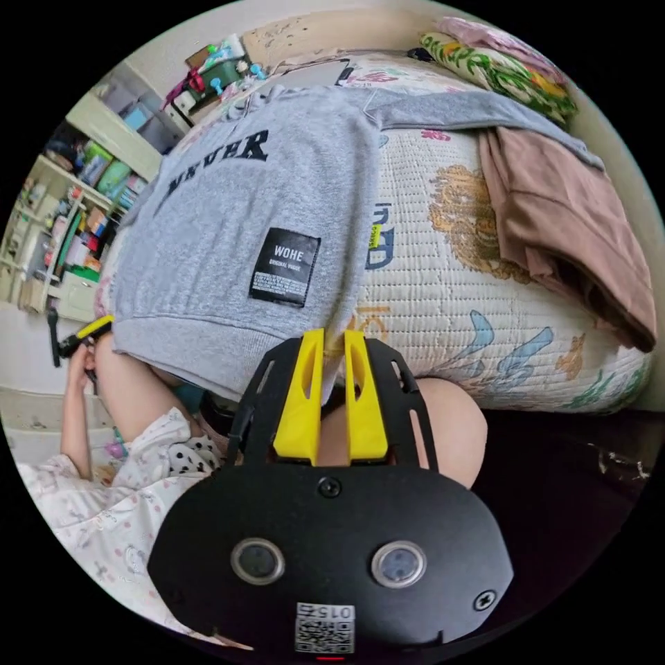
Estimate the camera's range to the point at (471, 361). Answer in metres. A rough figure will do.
0.19 m from the camera.
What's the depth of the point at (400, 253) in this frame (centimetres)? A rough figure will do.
Maybe 21 cm.
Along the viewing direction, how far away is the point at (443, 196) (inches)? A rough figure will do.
About 8 in.
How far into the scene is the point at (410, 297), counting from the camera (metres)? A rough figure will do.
0.20 m.
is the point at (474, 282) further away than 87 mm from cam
Yes.
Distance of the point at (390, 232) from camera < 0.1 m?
No.
